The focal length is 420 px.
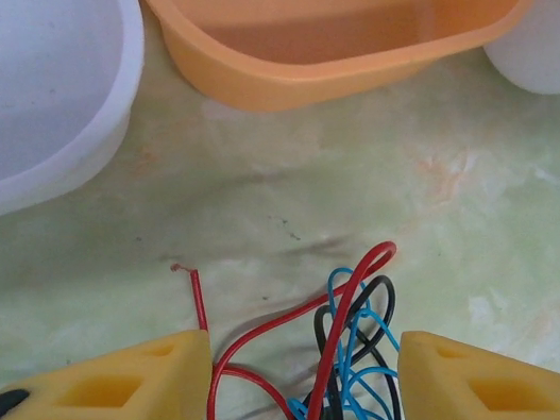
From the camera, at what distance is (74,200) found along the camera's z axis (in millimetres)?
173

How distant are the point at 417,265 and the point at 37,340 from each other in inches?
6.56

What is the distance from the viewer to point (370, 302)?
0.196 m

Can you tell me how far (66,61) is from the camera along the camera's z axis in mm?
176

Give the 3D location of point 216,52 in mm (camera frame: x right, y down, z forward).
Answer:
(-19, -48, 126)

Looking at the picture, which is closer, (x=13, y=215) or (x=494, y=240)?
(x=13, y=215)

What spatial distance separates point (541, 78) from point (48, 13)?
0.239 metres

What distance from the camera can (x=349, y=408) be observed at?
185 mm

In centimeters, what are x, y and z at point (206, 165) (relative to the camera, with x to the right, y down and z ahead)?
(-3.3, -2.0, 18.7)

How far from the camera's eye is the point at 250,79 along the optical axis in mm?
133

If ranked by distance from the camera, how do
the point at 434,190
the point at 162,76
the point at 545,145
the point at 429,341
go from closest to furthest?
the point at 429,341
the point at 162,76
the point at 434,190
the point at 545,145

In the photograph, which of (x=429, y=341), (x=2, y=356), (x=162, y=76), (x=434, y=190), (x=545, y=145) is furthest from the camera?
(x=545, y=145)

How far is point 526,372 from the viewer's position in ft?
0.228

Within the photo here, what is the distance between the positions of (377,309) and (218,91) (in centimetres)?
12.2

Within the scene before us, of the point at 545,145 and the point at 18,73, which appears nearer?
the point at 18,73

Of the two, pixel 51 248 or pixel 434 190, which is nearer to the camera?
pixel 51 248

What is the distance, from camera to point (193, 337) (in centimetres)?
8.6

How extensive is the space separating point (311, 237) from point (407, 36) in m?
0.119

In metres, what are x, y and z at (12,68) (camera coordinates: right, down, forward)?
(-0.109, -0.057, 0.171)

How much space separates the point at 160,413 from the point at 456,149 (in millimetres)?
200

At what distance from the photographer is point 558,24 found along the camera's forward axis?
0.175 m

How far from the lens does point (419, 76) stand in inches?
8.62

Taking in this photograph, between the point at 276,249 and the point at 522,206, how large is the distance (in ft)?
0.461
